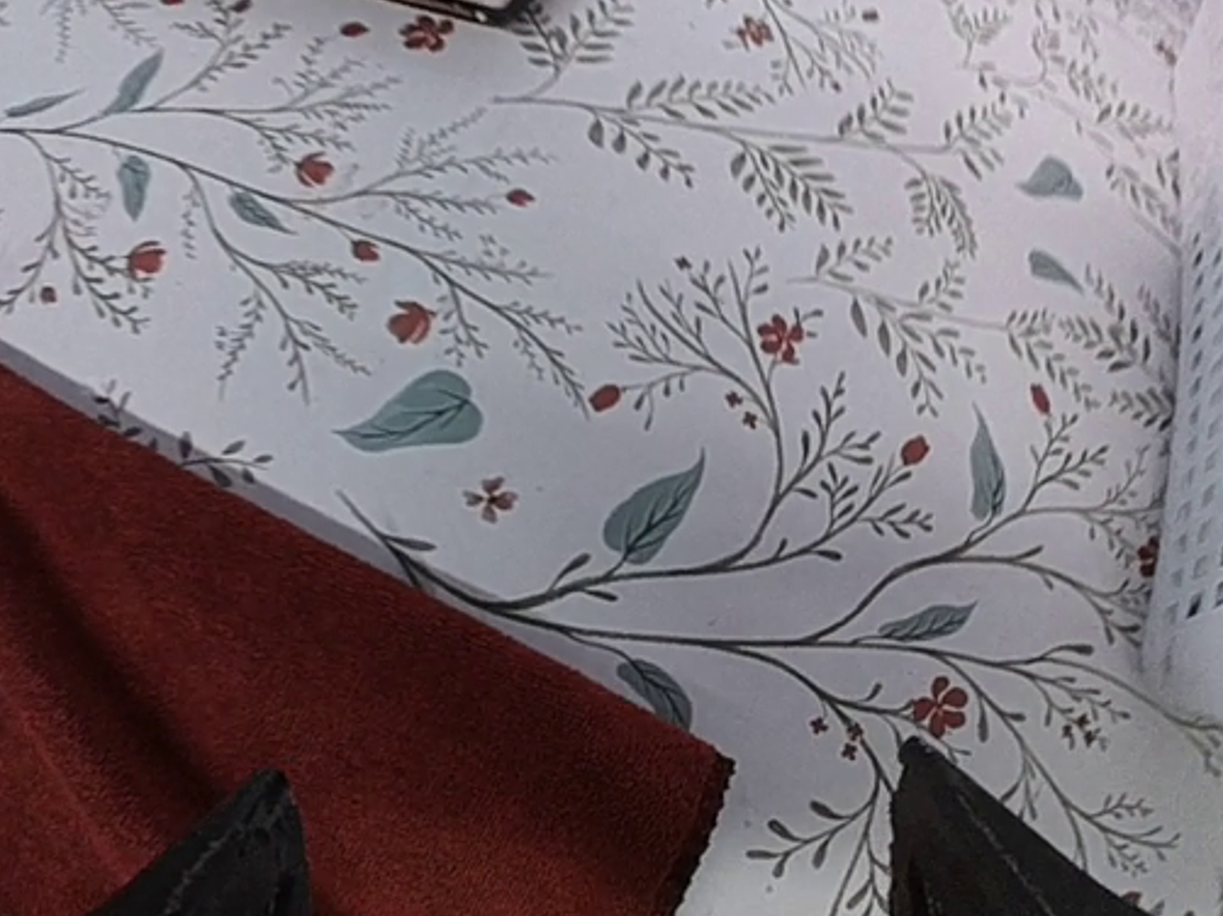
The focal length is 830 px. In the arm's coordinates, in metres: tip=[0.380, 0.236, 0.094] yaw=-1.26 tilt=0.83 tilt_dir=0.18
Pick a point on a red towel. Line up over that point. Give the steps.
Red towel: pixel (66, 637)
Spot straight below the gripper: (549, 766)
Error right in the picture ≈ -0.112 m
Error up in the picture ≈ 0.022 m
Picture right, in the arm's axes = (cos(yaw), sin(yaw)) = (cos(-1.26), sin(-1.26)) = (0.306, -0.952)
Picture up, in the arm's axes = (-sin(yaw), cos(yaw)) = (0.952, 0.306)
Move = error right * picture right + error up * picture up = -0.112 * (0.306, -0.952) + 0.022 * (0.952, 0.306) = (-0.013, 0.113) m
Goal = tip + move = (0.380, 0.236) + (-0.013, 0.113) = (0.367, 0.349) m
Length of the move = sqrt((-0.013)^2 + 0.113^2) = 0.114 m
Already lined up (within 0.02 m)? 0.114 >= 0.02, so no
